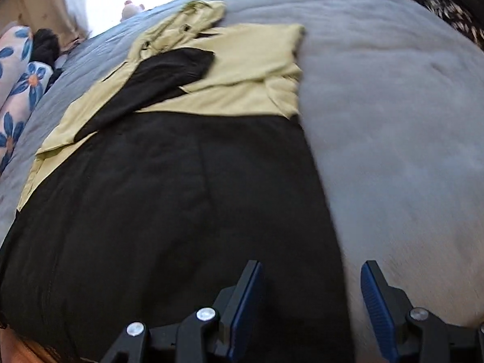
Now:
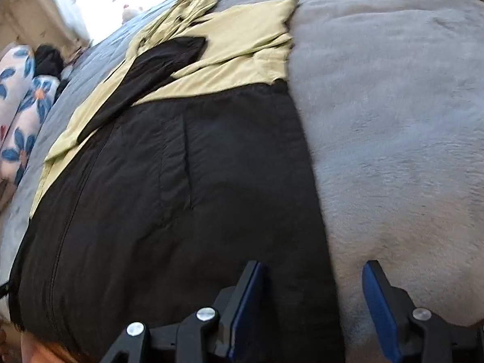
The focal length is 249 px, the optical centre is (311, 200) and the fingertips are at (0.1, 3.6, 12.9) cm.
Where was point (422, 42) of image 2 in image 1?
[419, 87]
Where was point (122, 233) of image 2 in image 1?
[137, 244]
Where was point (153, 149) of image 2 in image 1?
[164, 164]
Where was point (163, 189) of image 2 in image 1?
[182, 207]
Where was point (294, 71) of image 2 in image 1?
[304, 106]
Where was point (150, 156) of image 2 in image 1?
[162, 170]
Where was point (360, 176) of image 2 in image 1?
[368, 212]
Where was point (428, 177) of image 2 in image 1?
[424, 215]
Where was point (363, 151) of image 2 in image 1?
[370, 191]
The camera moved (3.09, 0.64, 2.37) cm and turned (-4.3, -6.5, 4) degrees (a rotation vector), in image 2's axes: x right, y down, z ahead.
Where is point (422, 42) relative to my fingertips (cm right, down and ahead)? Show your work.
In image 1: (419, 87)
Lens distortion: too large to triangulate
Depth ≈ 22.3 cm
Right of the camera ≈ 12.6 cm
Down from the camera ≈ -18.2 cm
Offset = (right, down, depth) − fingertips = (12.6, -18.2, 22.3) − (0.1, 3.6, 12.9) = (12.5, -21.8, 9.4) cm
Would closing now pinch that exact spot? no
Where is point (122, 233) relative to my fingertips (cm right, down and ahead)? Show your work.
In image 1: (137, 244)
Lens distortion: too large to triangulate
Depth ≈ 15.1 cm
Right of the camera ≈ -14.7 cm
Down from the camera ≈ 2.6 cm
Offset = (right, down, depth) − fingertips = (-14.7, 2.6, 15.1) − (0.1, 3.6, 12.9) = (-14.8, -1.0, 2.2) cm
Would closing now pinch that exact spot? no
